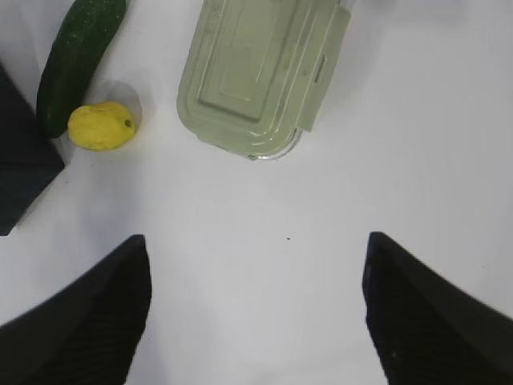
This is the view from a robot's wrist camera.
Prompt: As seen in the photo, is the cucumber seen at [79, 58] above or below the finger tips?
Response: above

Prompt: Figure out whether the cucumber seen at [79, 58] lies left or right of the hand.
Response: left

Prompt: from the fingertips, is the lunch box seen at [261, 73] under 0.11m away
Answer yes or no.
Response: no

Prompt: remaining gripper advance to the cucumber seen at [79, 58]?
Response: 29.8cm

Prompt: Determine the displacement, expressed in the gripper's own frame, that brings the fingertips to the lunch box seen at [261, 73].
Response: right: 0.8cm / up: 2.7cm / forward: 17.4cm

